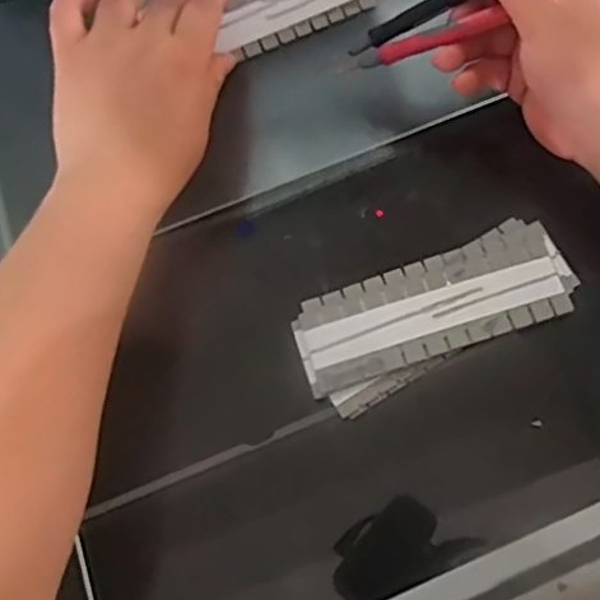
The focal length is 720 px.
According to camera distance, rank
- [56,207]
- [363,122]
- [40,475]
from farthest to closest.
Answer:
1. [363,122]
2. [56,207]
3. [40,475]

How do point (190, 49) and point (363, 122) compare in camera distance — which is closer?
point (190, 49)

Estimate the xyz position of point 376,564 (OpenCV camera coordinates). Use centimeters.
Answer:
(7.0, 23.7, 66.5)

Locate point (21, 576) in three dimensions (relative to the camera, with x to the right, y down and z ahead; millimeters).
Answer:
(-93, 92, 257)

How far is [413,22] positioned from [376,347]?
0.171m

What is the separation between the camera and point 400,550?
669 millimetres

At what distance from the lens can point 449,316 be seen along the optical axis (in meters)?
0.337

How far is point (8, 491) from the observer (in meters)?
0.262

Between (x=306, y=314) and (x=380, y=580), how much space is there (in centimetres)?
40.6

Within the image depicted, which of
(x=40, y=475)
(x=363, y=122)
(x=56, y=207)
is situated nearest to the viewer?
(x=40, y=475)

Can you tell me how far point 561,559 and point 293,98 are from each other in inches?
10.62

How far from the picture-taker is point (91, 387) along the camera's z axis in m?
0.303

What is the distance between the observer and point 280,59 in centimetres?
40.5

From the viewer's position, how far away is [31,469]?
0.272m

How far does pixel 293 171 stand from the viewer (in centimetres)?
38.9

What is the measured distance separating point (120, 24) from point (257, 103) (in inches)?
3.56

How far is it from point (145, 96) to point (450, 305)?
172 mm

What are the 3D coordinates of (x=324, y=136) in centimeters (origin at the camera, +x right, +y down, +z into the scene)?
(1.4, -9.1, 39.4)

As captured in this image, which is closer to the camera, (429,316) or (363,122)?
(429,316)

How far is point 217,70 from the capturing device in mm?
381

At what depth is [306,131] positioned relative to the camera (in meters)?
0.397

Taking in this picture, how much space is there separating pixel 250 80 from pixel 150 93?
8.8 centimetres

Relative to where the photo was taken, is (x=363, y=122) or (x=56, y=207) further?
(x=363, y=122)
